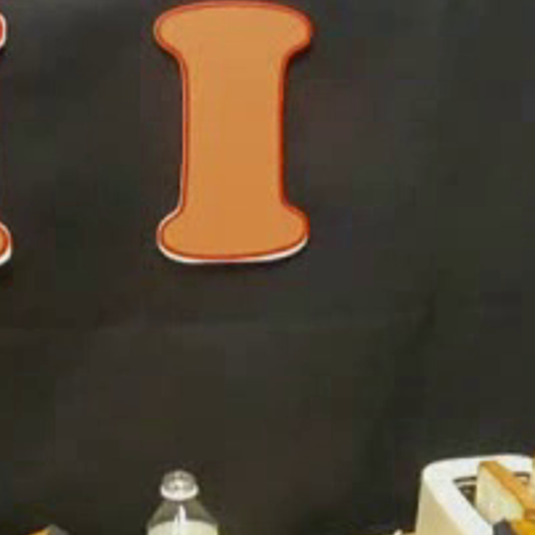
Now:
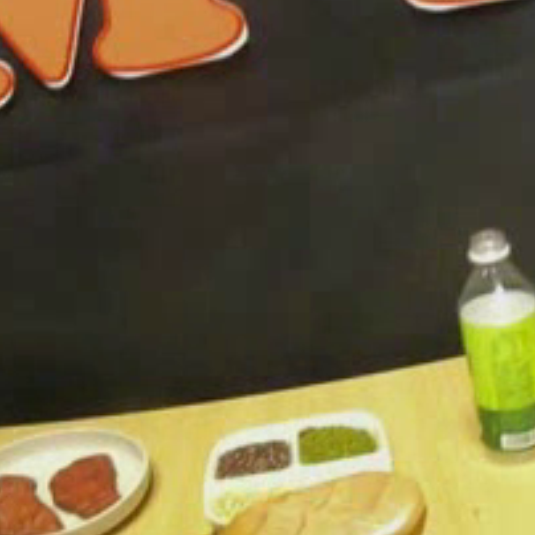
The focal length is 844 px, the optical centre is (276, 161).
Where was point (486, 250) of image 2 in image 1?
[175, 488]
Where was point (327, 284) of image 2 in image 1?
[42, 478]
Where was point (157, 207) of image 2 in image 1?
out of view
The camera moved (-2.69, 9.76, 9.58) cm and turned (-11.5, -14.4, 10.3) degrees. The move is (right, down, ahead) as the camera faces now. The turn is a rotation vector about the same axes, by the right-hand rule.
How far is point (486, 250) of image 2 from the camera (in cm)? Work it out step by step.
Same point in image 1: (175, 488)
Lens distortion: too large to triangulate
Depth by eye ≈ 61.6 cm
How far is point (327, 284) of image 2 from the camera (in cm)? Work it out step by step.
Same point in image 1: (42, 478)
Lens distortion: too large to triangulate
Depth by eye ≈ 88.7 cm
